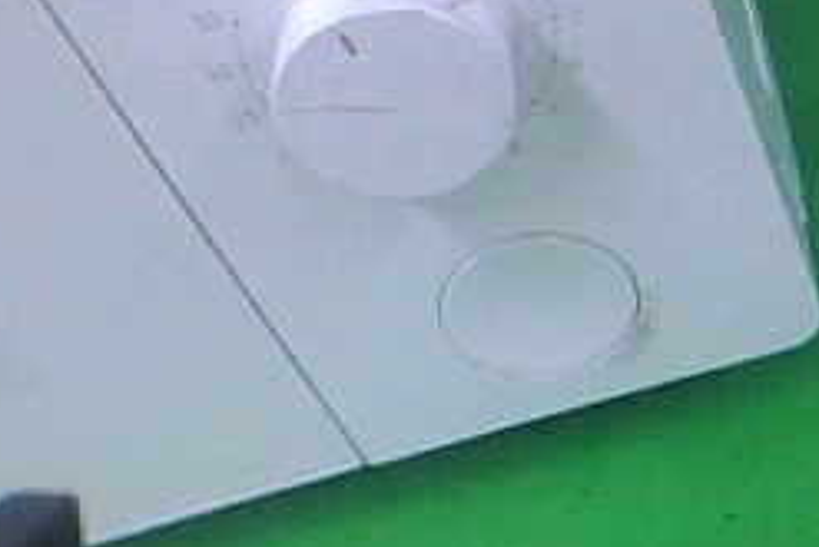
Suppose the round button seen at (542,306) gets packed so it sits right over the dial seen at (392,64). In the photo, does the round button seen at (542,306) move left or right?
left
From the camera's viewpoint, should the dial be moved right or left to close the sideways gap to the round button seen at (542,306)?
right
Which is nearer to bumping into the top border of the picture: the round button seen at (542,306) or the dial?
the dial
